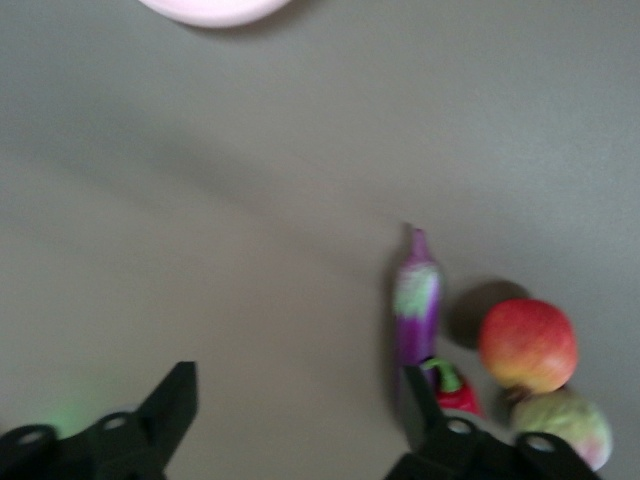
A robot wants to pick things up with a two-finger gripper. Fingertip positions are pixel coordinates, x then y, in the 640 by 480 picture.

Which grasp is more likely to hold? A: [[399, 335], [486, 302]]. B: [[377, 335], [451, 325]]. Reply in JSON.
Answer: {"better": "B", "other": "finger_hits_object"}

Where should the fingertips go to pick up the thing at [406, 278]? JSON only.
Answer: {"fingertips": [[382, 337], [446, 322]]}

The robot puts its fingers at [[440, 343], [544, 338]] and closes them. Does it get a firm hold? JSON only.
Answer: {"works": false, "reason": "finger_hits_object"}

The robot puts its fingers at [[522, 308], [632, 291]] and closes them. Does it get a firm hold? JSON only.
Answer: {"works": false, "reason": "finger_hits_object"}

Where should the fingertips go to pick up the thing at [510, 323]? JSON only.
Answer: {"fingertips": [[477, 368], [573, 315]]}

